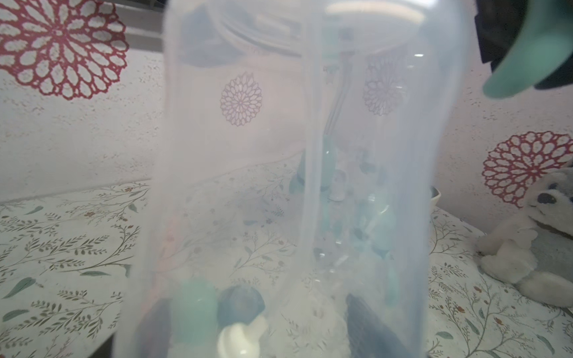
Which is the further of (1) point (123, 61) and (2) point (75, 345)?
(1) point (123, 61)

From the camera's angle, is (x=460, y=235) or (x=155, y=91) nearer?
(x=155, y=91)

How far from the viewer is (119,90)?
1.385ft

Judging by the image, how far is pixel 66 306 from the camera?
25.8 centimetres

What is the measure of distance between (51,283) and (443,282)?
2.084ft

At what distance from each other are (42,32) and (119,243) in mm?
353

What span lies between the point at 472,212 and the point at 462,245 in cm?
17.8

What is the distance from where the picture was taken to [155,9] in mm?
363

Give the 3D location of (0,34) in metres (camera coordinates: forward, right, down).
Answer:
(0.299, -0.446, -0.212)

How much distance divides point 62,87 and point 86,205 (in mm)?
211

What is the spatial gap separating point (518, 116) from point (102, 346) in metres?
0.818

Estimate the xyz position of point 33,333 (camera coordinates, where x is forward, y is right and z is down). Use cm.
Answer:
(22.8, -29.2, 16.8)

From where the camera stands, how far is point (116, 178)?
48.5 cm

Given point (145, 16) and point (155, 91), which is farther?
point (155, 91)

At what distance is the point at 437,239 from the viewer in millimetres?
558

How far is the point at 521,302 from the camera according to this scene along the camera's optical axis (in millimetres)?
447

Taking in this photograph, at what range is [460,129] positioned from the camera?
678 millimetres

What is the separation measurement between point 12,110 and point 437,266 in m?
0.832

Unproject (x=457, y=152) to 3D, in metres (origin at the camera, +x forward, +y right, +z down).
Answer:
(0.691, 0.481, -0.071)

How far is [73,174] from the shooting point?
431 mm

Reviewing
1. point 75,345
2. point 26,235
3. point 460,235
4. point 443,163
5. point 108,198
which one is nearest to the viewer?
point 75,345

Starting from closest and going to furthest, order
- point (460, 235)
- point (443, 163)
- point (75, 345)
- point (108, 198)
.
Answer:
point (75, 345)
point (108, 198)
point (460, 235)
point (443, 163)

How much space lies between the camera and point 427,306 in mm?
394
